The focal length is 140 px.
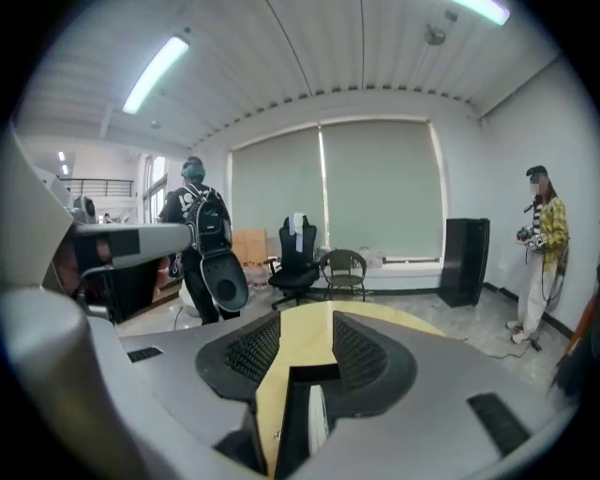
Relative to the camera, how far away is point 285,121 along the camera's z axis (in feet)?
6.593

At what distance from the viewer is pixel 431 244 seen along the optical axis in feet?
6.286

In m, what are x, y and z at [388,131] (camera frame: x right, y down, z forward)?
(1.414, -1.845, 1.793)

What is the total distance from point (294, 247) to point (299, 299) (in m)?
0.803

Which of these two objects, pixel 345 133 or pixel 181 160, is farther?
pixel 181 160

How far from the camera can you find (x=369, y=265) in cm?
210.5

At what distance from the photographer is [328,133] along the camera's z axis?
208.7 cm

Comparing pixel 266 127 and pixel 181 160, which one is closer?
pixel 266 127

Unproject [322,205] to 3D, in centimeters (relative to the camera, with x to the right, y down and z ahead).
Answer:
(33.6, -63.0, 235.9)

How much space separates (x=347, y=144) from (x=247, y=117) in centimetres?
195.6

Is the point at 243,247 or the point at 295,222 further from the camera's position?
the point at 243,247

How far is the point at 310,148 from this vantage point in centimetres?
222.4

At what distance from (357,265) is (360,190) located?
3.937 ft

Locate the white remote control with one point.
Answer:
(317, 418)

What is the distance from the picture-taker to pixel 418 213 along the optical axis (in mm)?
1910

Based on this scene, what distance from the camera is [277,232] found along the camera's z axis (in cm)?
265.5

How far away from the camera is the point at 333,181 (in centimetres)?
223.3

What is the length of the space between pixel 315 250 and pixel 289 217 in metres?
0.749
